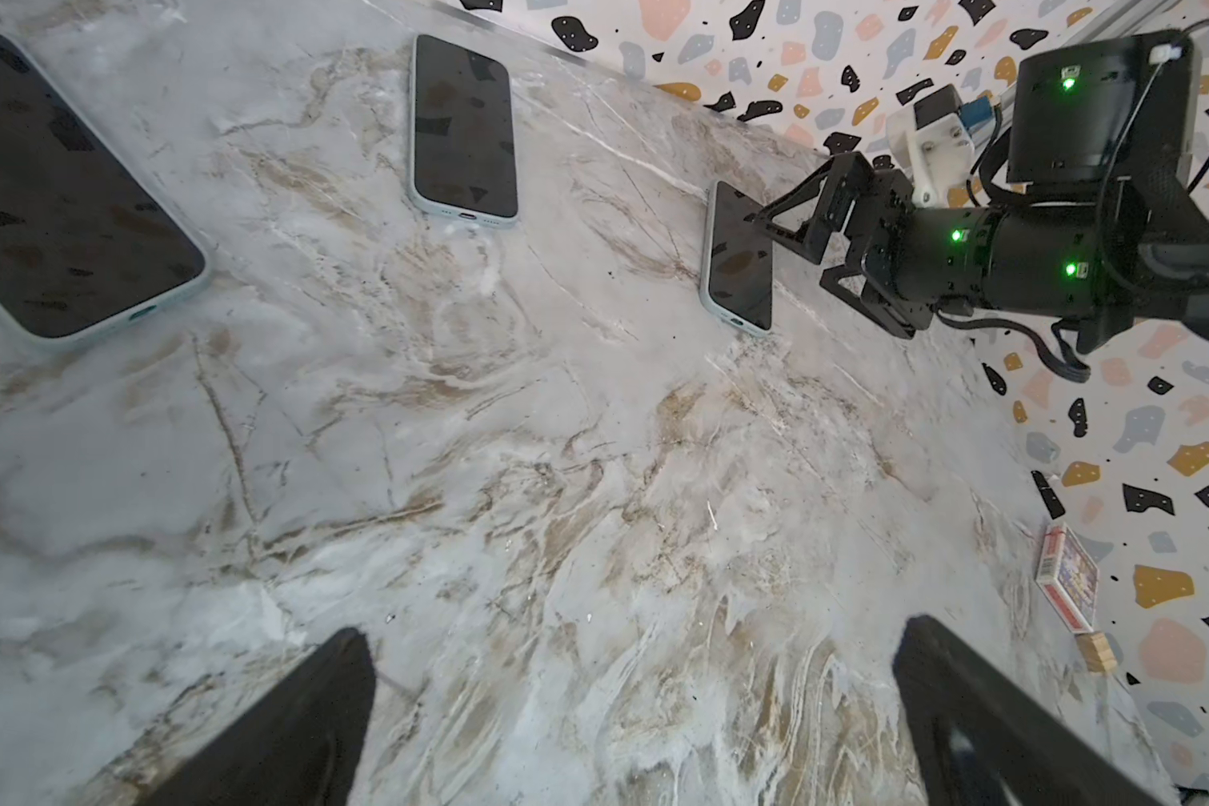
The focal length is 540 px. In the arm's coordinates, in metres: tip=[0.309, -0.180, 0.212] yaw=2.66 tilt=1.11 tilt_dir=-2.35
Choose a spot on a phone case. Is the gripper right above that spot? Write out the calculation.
Phone case: at (432, 207)
Where the gripper would land: (399, 698)
Gap right in the image ≈ -0.036 m (measured parallel to the ground, though from here the point appears right of the landing spot)
Gap up in the image ≈ 0.255 m
Image right, in the arm's axes = (cos(yaw), sin(yaw)) = (cos(2.66), sin(2.66)) = (-0.886, 0.463)
Image up, in the arm's axes = (-sin(yaw), cos(yaw)) = (-0.463, -0.886)
Move = gap right × image right + gap up × image up = -0.036 × (-0.886, 0.463) + 0.255 × (-0.463, -0.886) = (-0.086, -0.243) m
Goal = tip + move = (0.309, -0.180) + (-0.086, -0.243) = (0.223, -0.423) m
Distance to move = √((-0.086)² + (-0.243)²) = 0.258 m
Lined up (within 0.02 m)? 0.258 ≥ 0.02, so no
